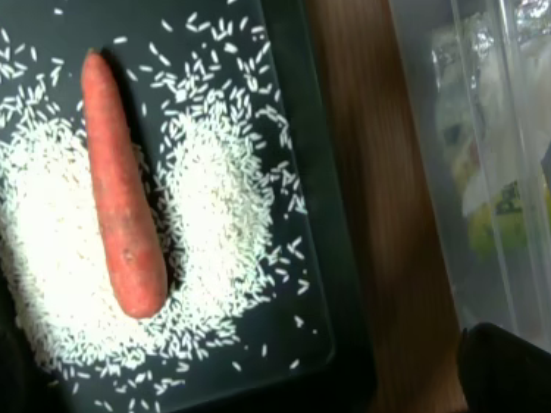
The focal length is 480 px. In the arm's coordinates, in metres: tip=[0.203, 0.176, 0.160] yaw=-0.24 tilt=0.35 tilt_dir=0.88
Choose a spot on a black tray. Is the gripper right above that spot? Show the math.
Black tray: pixel (293, 403)
Going straight down, the gripper lands at: (183, 201)
Gap right in the image: about 0.062 m
Gap up in the image: about -0.120 m
Image right, in the arm's axes = (cos(yaw), sin(yaw)) = (cos(-0.24), sin(-0.24)) = (0.971, -0.238)
Image up, in the arm's axes = (-sin(yaw), cos(yaw)) = (0.238, 0.971)
Move = gap right * image right + gap up * image up = 0.062 * (0.971, -0.238) + (-0.120) * (0.238, 0.971) = (0.032, -0.131) m
New position = tip + move = (0.203, 0.176) + (0.032, -0.131) = (0.235, 0.045) m
Distance to move = sqrt(0.032^2 + (-0.131)^2) = 0.135 m
Lined up (within 0.02 m)? 0.135 >= 0.02, so no
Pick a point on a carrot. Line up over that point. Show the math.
Carrot: pixel (125, 221)
Going straight down, the gripper lands at: (183, 201)
Gap right in the image: about -0.030 m
Gap up in the image: about -0.006 m
Image right, in the arm's axes = (cos(yaw), sin(yaw)) = (cos(-0.24), sin(-0.24)) = (0.971, -0.238)
Image up, in the arm's axes = (-sin(yaw), cos(yaw)) = (0.238, 0.971)
Move = gap right * image right + gap up * image up = -0.030 * (0.971, -0.238) + (-0.006) * (0.238, 0.971) = (-0.031, 0.001) m
New position = tip + move = (0.203, 0.176) + (-0.031, 0.001) = (0.172, 0.177) m
Distance to move = sqrt((-0.031)^2 + 0.001^2) = 0.031 m
Lined up before the move (within 0.02 m)? 0.031 >= 0.02, so no
